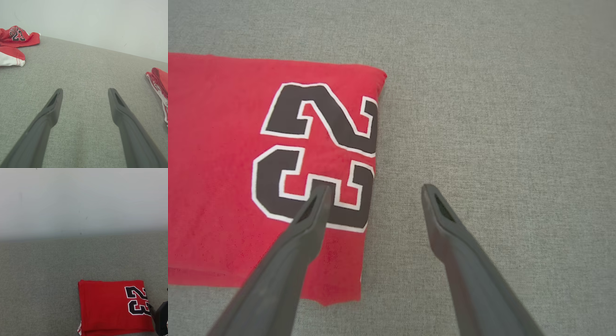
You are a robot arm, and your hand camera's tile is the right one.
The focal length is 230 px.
The surface at (347,202) lies at roughly 13 cm from the camera.
Seen from the camera, the garment at (177,163) lies at a depth of 13 cm.
The distance from the camera to the surface at (485,210) is 16 cm.
Going straight from the garment at (177,163) to the surface at (458,189) covers 18 cm.
Seen from the camera, the surface at (458,189) lies at a depth of 16 cm.
